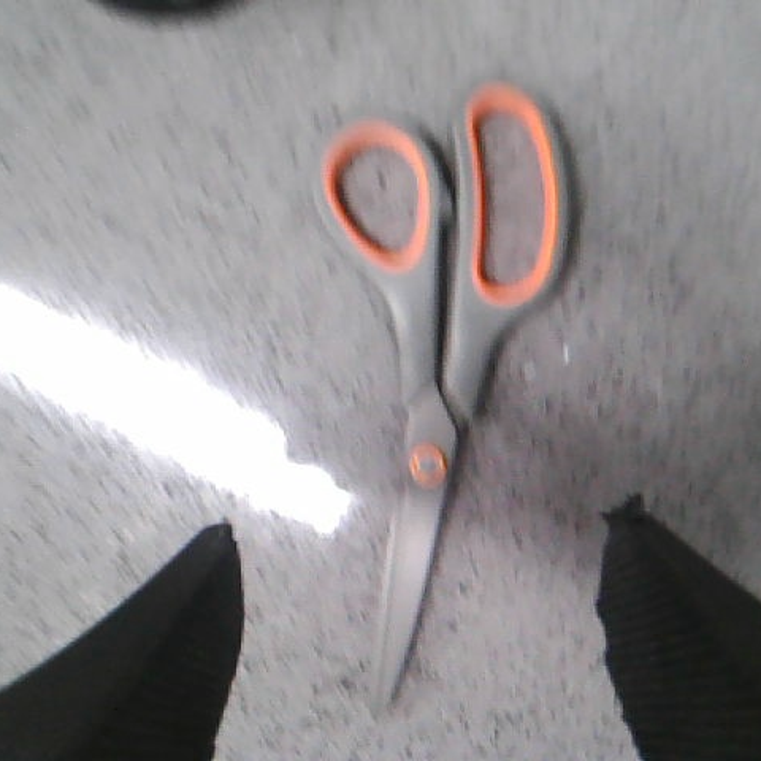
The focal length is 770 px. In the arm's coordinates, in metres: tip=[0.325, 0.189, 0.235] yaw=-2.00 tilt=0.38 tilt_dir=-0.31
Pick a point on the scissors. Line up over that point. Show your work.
Scissors: pixel (441, 387)
Going straight down, the gripper lands at: (445, 478)
Offset right in the picture ≈ 0.000 m
Offset up in the picture ≈ 0.026 m
Picture right, in the arm's axes = (cos(yaw), sin(yaw)) = (cos(-2.00), sin(-2.00)) = (-0.416, -0.909)
Picture up, in the arm's axes = (-sin(yaw), cos(yaw)) = (0.909, -0.416)
Move = offset right × picture right + offset up × picture up = 0.000 × (-0.416, -0.909) + 0.026 × (0.909, -0.416) = (0.024, -0.011) m
New position = tip + move = (0.325, 0.189) + (0.024, -0.011) = (0.349, 0.178) m
Length of the move = √(0.024² + (-0.011)²) = 0.026 m
Lined up already (within 0.02 m)? 0.026 ≥ 0.02, so no
